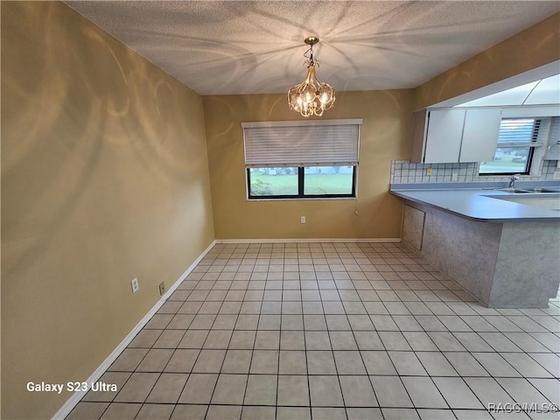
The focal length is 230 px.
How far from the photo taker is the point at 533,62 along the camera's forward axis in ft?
5.45

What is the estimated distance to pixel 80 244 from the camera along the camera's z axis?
1449mm

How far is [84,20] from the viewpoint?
1.48 m

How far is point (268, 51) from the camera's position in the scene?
2.00 meters

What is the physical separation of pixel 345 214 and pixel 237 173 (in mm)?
1856

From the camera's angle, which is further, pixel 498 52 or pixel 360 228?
pixel 360 228

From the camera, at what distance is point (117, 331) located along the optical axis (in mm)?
1758

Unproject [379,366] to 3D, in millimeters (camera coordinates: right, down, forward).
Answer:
(692, 1088, 1607)

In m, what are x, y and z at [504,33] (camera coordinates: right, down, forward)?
(1.71, -1.34, 1.76)

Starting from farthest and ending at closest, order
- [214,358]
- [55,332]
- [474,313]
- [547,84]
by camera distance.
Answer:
[547,84] → [474,313] → [214,358] → [55,332]

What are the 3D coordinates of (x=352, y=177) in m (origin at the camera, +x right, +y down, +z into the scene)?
(1.16, -0.53, 3.69)

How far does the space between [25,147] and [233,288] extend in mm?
2026

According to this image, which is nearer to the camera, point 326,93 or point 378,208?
point 326,93

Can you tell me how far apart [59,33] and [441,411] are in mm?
3069

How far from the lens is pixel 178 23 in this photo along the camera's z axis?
1.55 meters

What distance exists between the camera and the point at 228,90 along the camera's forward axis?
3.19 m

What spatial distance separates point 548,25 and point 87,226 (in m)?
3.33

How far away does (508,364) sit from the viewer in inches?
63.0

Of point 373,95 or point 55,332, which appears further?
point 373,95

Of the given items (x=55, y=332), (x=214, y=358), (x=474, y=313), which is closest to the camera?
(x=55, y=332)

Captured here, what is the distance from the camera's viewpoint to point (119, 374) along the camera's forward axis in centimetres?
159

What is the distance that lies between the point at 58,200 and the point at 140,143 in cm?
91

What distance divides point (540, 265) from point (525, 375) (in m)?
1.08
